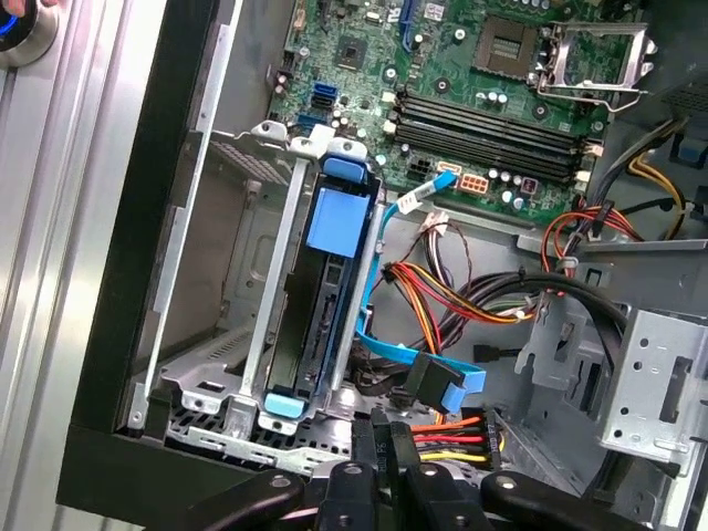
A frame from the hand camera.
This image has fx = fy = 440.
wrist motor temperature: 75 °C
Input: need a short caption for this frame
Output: A black gripper reaches into an open computer case with a green circuit board and bundles of coloured cables.
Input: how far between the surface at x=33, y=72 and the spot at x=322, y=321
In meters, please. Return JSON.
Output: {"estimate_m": 0.337}
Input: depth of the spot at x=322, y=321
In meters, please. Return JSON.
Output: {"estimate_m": 0.196}
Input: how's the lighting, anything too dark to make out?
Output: The scene is mostly well lit, though the black parts and the gripper at the bottom are quite dark.
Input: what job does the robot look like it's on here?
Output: It looks like it's working inside an open desktop computer, either taking it apart or putting it together.
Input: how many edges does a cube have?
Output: 12 edges
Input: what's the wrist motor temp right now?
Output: The wrist motor is at 75 °C.
